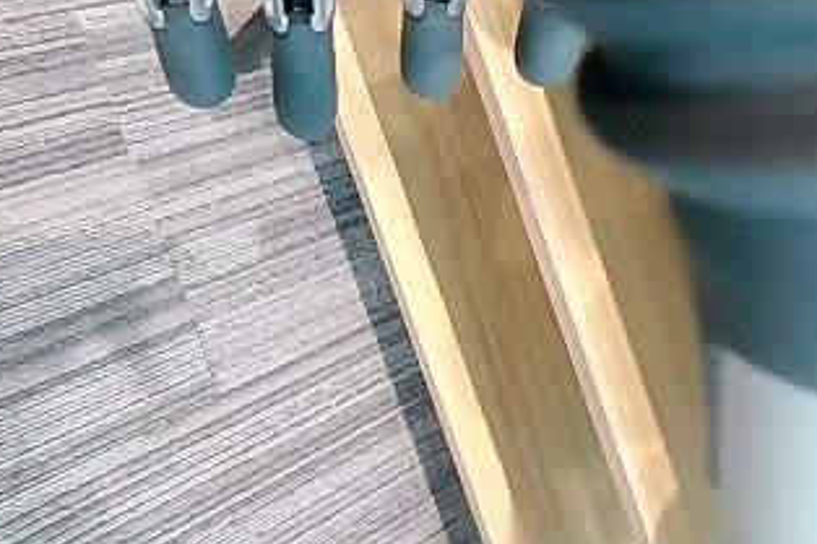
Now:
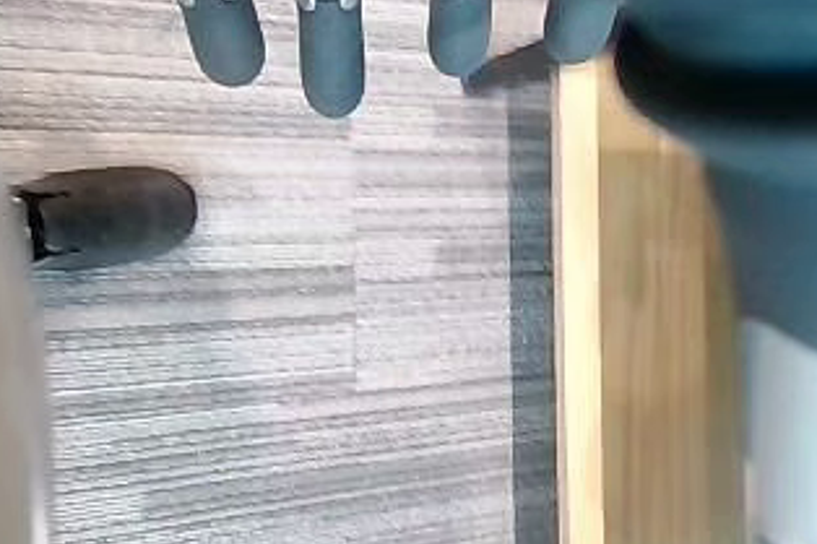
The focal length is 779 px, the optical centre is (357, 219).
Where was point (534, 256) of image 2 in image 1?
[354, 204]
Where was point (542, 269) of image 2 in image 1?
[362, 213]
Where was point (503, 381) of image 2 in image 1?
[364, 330]
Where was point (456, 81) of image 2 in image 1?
hidden
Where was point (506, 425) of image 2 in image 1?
[380, 370]
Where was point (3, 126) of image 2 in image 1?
out of view
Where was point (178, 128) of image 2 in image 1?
out of view
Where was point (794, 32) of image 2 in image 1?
on the gripper
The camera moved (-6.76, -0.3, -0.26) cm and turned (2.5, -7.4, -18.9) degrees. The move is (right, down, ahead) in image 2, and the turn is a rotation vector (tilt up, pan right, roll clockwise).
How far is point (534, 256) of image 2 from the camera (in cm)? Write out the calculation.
Match in image 1: (354, 204)
Lens distortion: small
Without the rotation = (354, 204) rotated by (-2.5, 7.4, 18.9) degrees = (453, 254)
Parallax in x = 453 - 534 = -81 px
Pixels from centre = 453 - 357 = 96 px
Depth = (focal length * move right - pixels from centre * move ahead) / parallax = (779 * (-6.76) - 96 * (-0.26)) / (-81) = (-5266.04 - (-24.96)) / (-81) = -5241.08 / (-81) = 64.7 cm
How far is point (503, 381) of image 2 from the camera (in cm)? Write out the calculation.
Match in image 1: (364, 330)
Lens distortion: small
Without the rotation = (364, 330) rotated by (-2.5, 7.4, 18.9) degrees = (421, 378)
Parallax in x = 421 - 503 = -82 px
Pixels from centre = 421 - 357 = 64 px
Depth = (focal length * move right - pixels from centre * move ahead) / parallax = (779 * (-6.76) - 64 * (-0.26)) / (-82) = (-5266.04 - (-16.64)) / (-82) = -5249.4 / (-82) = 64.0 cm
